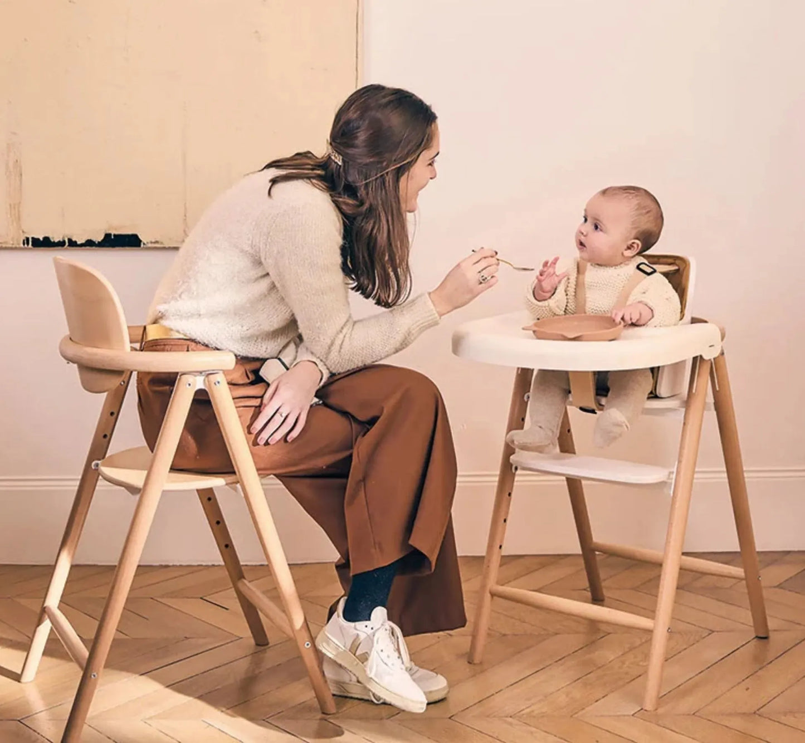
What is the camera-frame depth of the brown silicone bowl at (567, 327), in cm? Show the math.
Opposite edges: (523, 329), (623, 328)
Real size across the line of sight ≈ 17.5 cm
Apparent size = sqrt((623 - 523)^2 + (329 - 328)^2) = 100 px
Focal length ≈ 1850 px
Depth = focal length * real size / apparent size = 1850 * 17.5 / 100 = 323.8 cm
